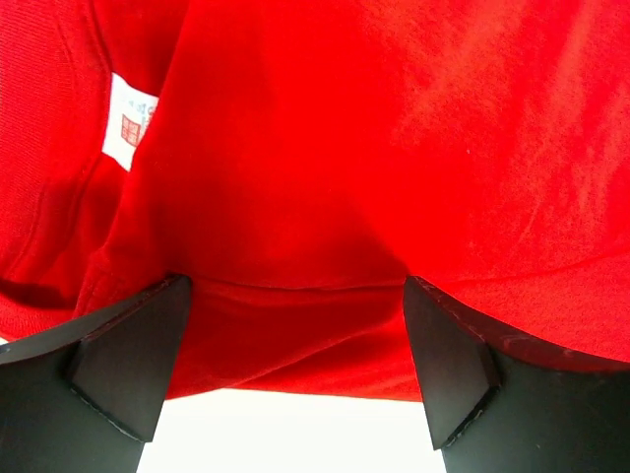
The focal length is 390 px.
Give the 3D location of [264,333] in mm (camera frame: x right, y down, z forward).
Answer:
(-17, 37, 155)

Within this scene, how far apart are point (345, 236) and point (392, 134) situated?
0.127 ft

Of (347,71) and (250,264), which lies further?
(250,264)

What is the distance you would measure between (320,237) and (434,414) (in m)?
0.07

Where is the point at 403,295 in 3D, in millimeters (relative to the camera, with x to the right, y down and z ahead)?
(37, 21, 151)

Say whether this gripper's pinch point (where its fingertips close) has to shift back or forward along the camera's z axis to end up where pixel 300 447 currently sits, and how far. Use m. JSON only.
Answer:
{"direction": "forward", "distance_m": 0.079}

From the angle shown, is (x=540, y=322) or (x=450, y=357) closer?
(x=450, y=357)

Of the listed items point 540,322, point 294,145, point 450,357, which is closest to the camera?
point 450,357

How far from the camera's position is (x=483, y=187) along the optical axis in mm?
137

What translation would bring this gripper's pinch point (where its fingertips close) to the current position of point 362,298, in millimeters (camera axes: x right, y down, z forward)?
(27, 6, 6)

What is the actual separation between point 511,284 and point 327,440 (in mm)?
140

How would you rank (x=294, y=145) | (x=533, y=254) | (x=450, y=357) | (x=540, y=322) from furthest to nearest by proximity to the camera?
(x=540, y=322)
(x=533, y=254)
(x=294, y=145)
(x=450, y=357)

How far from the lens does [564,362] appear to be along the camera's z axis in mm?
67

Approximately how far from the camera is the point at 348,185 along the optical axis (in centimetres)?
13.1

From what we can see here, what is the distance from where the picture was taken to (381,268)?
0.489ft

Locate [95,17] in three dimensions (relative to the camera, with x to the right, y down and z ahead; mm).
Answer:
(-56, -59, 101)

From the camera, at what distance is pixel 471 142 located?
12.8cm

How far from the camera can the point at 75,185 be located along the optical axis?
0.404ft

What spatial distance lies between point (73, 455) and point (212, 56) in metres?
0.10

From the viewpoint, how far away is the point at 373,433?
225mm

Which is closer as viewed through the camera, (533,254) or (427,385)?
(427,385)

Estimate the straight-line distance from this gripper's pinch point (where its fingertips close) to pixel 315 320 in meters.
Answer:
0.02

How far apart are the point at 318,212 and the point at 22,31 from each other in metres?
0.10

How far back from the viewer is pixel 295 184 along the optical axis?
0.13 m

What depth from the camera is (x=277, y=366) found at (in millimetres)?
158

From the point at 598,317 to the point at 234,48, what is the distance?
193 mm

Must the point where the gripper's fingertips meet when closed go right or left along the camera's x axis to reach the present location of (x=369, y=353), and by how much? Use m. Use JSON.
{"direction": "right", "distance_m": 0.033}
